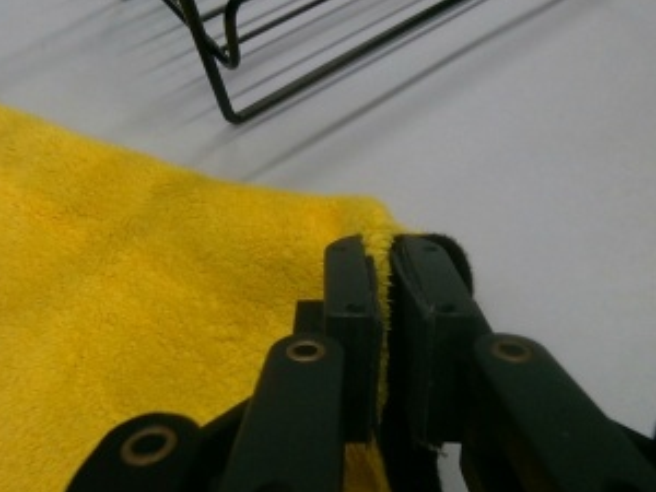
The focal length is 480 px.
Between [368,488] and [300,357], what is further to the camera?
[368,488]

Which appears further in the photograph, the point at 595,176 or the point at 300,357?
the point at 595,176

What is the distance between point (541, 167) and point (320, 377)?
5.30 inches

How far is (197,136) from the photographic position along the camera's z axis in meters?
0.18

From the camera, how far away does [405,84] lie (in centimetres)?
18.9

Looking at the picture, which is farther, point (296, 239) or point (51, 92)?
point (51, 92)

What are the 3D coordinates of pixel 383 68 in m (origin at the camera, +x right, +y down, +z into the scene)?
(0.023, -0.072, 0.194)

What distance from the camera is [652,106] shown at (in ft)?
0.58

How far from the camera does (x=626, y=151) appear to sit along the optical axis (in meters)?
0.17

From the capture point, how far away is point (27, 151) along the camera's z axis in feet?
0.55

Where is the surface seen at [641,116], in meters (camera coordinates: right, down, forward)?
(0.117, -0.048, 0.174)

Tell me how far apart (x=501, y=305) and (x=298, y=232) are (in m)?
0.07

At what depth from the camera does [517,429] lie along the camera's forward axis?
5.5cm

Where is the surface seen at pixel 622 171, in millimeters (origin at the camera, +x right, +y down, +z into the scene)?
(102, -26, 163)

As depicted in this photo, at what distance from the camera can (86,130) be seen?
0.610ft

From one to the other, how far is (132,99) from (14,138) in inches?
1.78

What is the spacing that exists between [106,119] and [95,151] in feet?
0.09

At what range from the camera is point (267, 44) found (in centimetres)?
20.5

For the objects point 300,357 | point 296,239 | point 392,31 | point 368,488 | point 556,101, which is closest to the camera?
point 300,357

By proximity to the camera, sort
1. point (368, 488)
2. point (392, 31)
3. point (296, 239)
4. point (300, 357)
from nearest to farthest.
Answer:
point (300, 357) → point (368, 488) → point (296, 239) → point (392, 31)

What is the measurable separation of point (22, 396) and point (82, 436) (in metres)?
0.02

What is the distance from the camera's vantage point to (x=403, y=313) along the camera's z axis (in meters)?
0.09

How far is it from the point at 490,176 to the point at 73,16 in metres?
0.20
